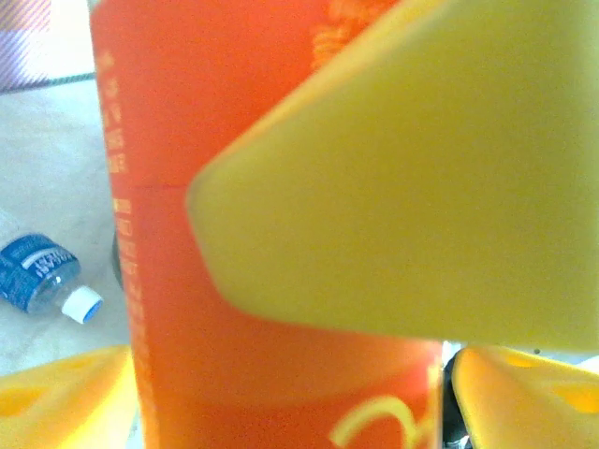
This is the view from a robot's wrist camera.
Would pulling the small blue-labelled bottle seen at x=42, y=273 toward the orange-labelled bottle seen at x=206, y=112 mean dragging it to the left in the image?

No.

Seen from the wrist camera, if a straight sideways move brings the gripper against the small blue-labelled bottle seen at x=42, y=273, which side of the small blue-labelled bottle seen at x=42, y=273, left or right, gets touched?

Right.

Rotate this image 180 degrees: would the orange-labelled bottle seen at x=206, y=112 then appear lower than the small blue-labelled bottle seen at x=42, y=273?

Yes.

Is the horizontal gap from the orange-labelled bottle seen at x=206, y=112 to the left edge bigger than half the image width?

No.

